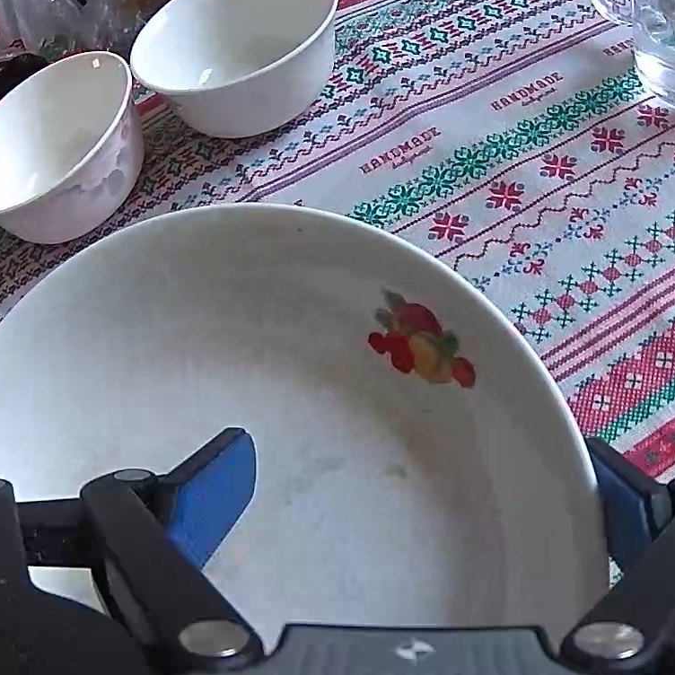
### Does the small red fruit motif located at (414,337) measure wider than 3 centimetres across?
Nope.

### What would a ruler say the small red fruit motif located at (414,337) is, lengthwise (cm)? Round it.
2 centimetres.

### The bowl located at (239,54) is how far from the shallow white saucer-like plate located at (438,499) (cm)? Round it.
30 centimetres.

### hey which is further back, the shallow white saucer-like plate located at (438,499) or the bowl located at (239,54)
The bowl.

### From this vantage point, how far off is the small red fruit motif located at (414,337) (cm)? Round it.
14 centimetres.

